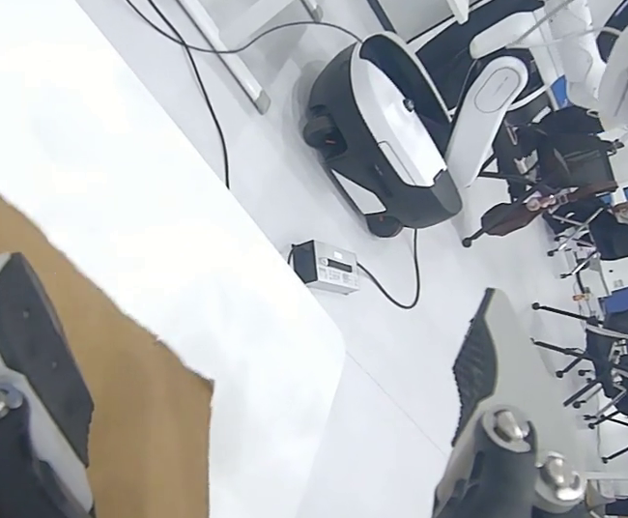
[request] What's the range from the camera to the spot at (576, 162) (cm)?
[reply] ~247.8 cm
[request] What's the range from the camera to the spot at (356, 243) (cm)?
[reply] ~183.7 cm
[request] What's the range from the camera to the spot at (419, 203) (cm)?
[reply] ~171.6 cm
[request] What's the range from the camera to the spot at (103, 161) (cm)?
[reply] ~31.8 cm
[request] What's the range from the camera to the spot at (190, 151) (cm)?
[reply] ~39.3 cm
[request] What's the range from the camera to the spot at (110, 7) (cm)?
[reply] ~111.4 cm
